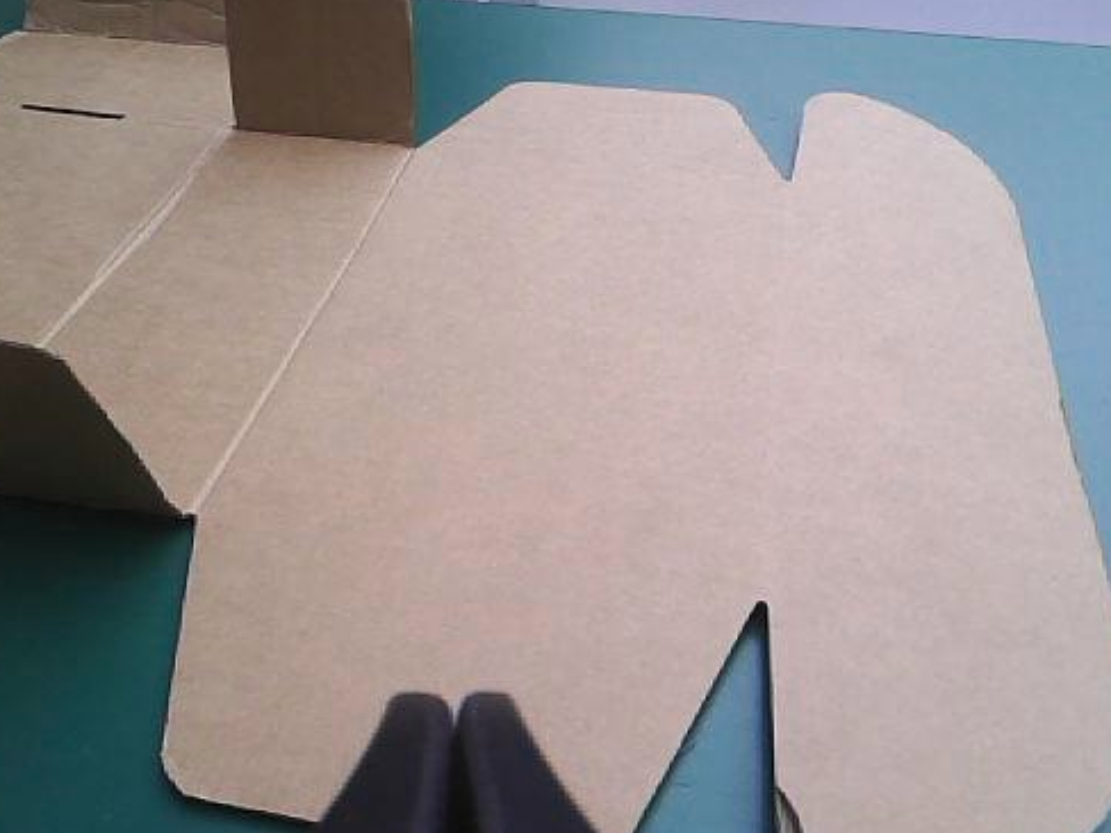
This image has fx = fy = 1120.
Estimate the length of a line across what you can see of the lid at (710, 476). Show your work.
Physical size ≈ 27.6 cm
Edges: (262, 407), (1095, 537)
Apparent size = √((1095 - 262)² + (537 - 407)²) = 843 px
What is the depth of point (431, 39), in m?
0.668
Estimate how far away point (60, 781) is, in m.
0.295
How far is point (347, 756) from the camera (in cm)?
29.6
